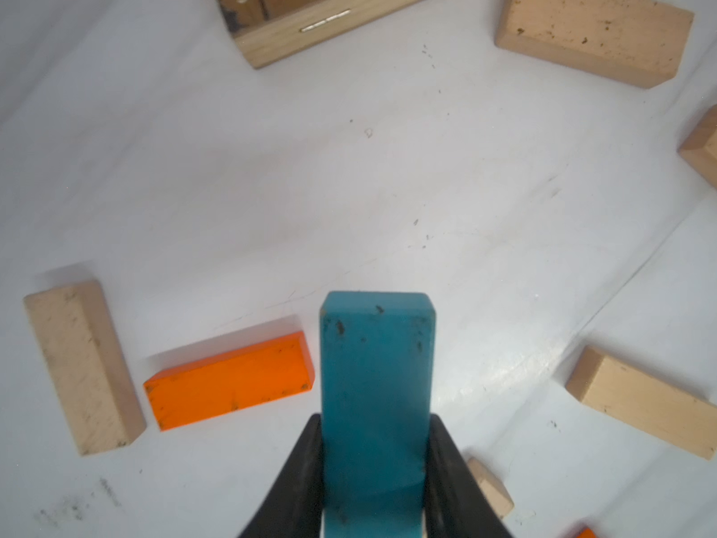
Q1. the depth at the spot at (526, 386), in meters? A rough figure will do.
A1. 0.18 meters

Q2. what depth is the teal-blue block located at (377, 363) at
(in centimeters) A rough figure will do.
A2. 8 centimeters

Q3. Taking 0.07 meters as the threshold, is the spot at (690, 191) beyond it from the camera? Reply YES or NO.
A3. YES

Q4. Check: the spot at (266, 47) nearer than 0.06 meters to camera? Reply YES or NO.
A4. NO

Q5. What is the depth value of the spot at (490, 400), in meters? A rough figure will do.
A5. 0.18 meters

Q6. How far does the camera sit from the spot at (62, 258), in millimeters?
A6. 178 millimeters

